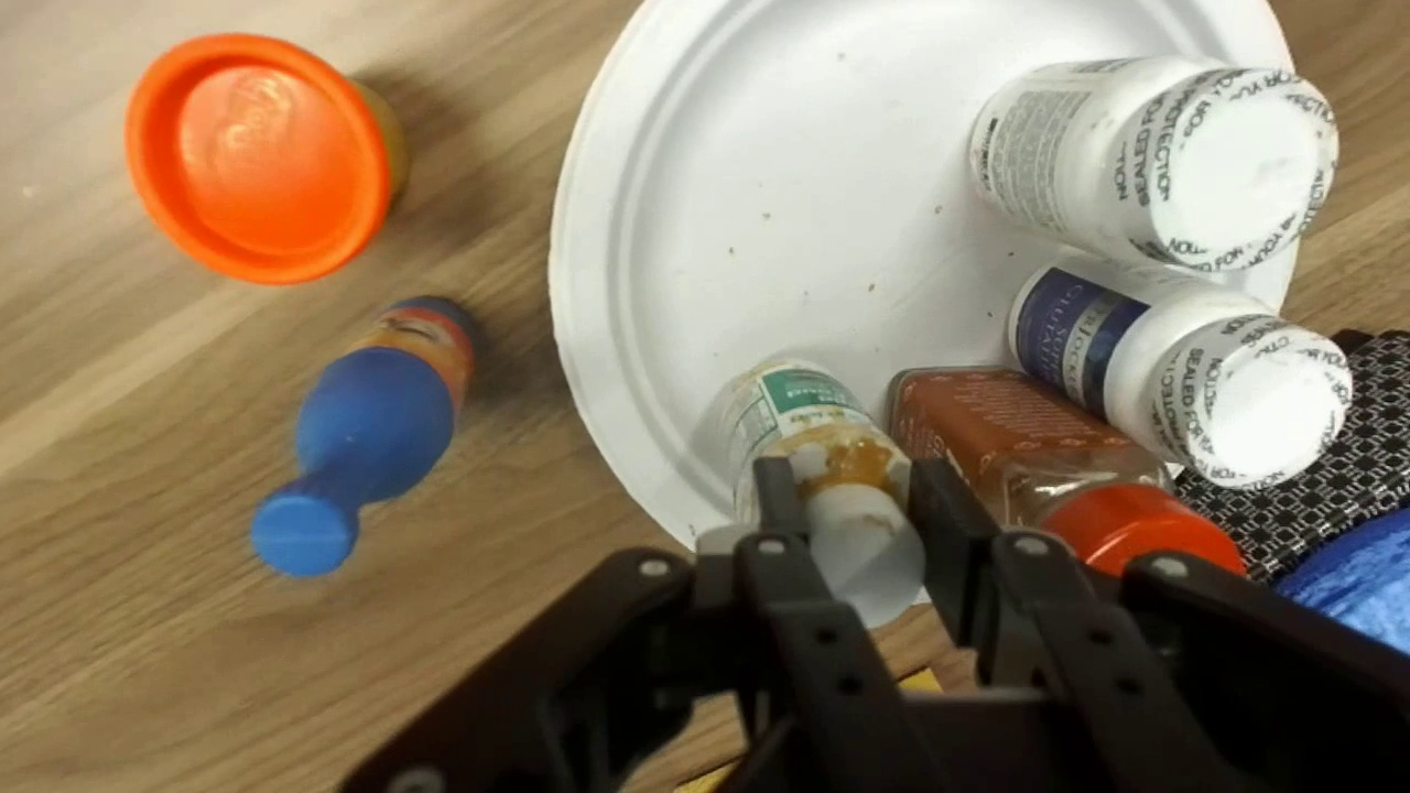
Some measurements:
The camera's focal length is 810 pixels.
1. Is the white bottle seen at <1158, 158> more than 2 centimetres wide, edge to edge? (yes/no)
yes
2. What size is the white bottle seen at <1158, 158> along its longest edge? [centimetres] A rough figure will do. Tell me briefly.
around 9 centimetres
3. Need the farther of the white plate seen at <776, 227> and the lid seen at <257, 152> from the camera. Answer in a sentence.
That's the white plate.
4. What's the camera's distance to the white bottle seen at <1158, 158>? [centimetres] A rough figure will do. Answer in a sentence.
The camera is 16 centimetres from the white bottle seen at <1158, 158>.
